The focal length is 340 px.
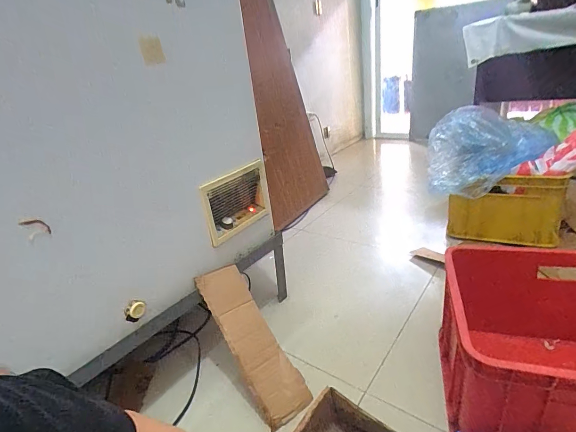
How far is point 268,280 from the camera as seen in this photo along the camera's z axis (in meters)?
1.370

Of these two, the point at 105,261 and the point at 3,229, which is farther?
the point at 105,261

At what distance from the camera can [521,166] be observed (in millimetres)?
1077

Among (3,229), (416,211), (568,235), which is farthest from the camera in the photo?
(416,211)

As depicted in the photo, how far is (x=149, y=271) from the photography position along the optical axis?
72.3 cm

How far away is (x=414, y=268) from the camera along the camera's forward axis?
1195 mm

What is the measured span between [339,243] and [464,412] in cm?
85.5

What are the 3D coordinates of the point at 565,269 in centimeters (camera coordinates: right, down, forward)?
(61.6, 11.9, 76.1)

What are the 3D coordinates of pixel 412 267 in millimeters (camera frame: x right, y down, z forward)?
(437, 179, 1204)

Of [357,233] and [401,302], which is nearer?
[401,302]

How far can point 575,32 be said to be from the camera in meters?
1.403

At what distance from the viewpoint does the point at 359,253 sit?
4.500ft

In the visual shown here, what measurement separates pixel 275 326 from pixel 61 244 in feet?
1.984

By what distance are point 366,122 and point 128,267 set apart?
2.165 metres

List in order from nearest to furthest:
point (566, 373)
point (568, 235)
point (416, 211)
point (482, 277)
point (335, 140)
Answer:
1. point (566, 373)
2. point (482, 277)
3. point (568, 235)
4. point (416, 211)
5. point (335, 140)

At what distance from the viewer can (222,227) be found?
88.5 centimetres

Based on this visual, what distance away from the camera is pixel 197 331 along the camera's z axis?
3.313 feet

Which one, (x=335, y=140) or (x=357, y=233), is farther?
(x=335, y=140)

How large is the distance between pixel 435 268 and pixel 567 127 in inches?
43.06

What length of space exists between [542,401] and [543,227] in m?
0.839

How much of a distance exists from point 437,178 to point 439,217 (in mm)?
351

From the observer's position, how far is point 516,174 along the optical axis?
1092 mm

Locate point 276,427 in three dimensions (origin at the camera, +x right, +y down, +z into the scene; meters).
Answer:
(-0.025, 0.449, 0.730)
